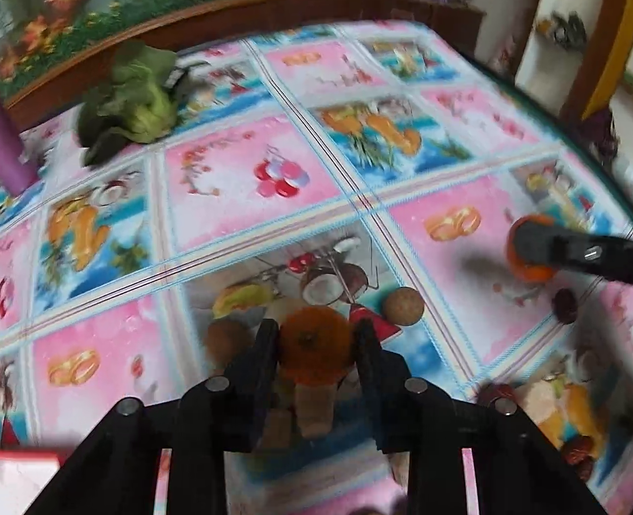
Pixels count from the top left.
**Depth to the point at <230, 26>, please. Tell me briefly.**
The camera is separated from the point at <230, 26> by 0.827 m.

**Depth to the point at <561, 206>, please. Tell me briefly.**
The camera is separated from the point at <561, 206> by 0.222 m.

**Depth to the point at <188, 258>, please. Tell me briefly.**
The camera is separated from the point at <188, 258> by 0.187 m.

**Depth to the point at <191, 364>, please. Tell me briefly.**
The camera is separated from the point at <191, 364> by 0.152 m.

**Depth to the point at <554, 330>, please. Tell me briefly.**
The camera is separated from the point at <554, 330> by 0.160 m.

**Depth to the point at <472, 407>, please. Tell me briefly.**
The camera is separated from the point at <472, 407> by 0.072 m.

